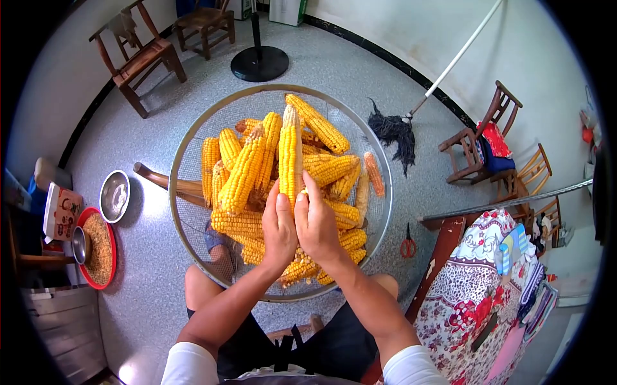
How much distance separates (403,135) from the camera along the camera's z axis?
998 millimetres

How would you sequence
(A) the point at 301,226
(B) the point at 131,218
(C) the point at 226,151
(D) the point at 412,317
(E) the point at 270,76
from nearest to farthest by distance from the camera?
(A) the point at 301,226
(C) the point at 226,151
(D) the point at 412,317
(B) the point at 131,218
(E) the point at 270,76

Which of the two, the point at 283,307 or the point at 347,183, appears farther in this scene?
the point at 283,307

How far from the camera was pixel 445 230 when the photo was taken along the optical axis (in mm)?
736

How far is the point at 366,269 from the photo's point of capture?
2.804 ft

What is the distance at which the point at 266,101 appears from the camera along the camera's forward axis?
98.7 cm

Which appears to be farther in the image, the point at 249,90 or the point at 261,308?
the point at 261,308

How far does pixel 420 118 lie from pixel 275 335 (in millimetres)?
1482

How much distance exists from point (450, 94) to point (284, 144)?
155.4 cm

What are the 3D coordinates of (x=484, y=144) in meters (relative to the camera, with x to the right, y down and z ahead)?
(0.973, -0.276, 0.730)

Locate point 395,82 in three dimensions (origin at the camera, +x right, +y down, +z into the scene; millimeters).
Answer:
(649, -818, 1176)

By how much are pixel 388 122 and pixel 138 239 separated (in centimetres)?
147.0

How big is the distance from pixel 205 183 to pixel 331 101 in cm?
37.7

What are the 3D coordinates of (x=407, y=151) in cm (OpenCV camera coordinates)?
(57.2, -24.6, 100.5)

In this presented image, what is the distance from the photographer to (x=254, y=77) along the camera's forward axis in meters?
1.05

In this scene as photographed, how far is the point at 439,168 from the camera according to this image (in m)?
1.05

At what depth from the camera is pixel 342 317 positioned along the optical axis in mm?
403

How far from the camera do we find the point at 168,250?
0.73 meters

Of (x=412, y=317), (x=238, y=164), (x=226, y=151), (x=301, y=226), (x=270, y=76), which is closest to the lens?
(x=301, y=226)

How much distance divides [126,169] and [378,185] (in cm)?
124.3

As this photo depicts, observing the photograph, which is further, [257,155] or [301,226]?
[257,155]

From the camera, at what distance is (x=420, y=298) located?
647mm

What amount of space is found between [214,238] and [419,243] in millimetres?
1006
